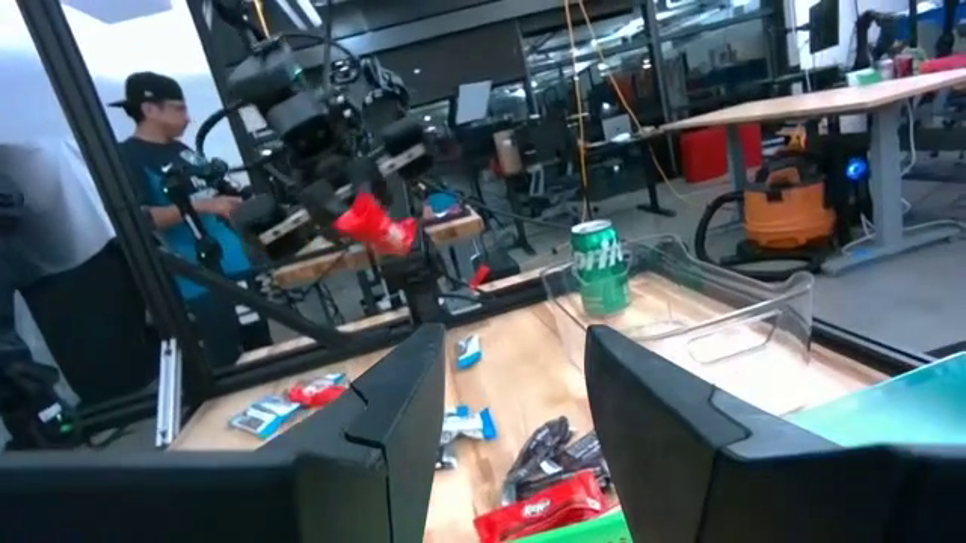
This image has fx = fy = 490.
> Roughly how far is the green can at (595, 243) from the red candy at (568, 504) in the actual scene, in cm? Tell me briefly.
That's roughly 36.6 cm.
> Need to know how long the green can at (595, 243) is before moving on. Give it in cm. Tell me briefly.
Approximately 12.6 cm.
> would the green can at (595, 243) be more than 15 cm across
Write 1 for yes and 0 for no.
0
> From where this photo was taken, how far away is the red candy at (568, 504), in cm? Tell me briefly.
The red candy at (568, 504) sits about 33.4 cm away.
